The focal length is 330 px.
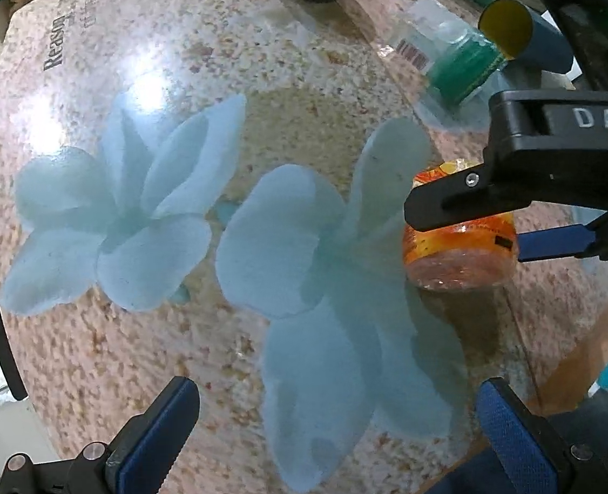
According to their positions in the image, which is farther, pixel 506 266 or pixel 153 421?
pixel 506 266

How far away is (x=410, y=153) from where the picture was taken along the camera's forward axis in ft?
0.712

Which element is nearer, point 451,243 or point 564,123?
point 564,123

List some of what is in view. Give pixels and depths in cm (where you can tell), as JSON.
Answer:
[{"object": "cup", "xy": [458, 250], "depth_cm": 14.0}, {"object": "green-labelled clear bottle", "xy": [452, 61]}]

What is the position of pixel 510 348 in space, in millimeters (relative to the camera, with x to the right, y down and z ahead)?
(150, 71, 199)

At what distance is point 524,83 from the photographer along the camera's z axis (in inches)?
10.75

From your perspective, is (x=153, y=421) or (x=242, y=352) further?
(x=242, y=352)

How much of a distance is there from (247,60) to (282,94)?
42 millimetres

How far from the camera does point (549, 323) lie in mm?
211

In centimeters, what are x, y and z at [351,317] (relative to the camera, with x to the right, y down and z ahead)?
(2.7, 4.0, 18.5)

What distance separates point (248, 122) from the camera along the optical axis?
0.660 ft

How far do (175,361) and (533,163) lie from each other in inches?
7.11

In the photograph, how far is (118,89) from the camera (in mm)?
192

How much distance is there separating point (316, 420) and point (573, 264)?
262mm

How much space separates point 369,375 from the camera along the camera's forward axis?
0.588ft

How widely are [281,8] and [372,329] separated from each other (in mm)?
267

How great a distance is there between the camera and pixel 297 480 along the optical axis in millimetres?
158

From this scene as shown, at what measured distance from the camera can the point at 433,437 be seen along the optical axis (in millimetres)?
176
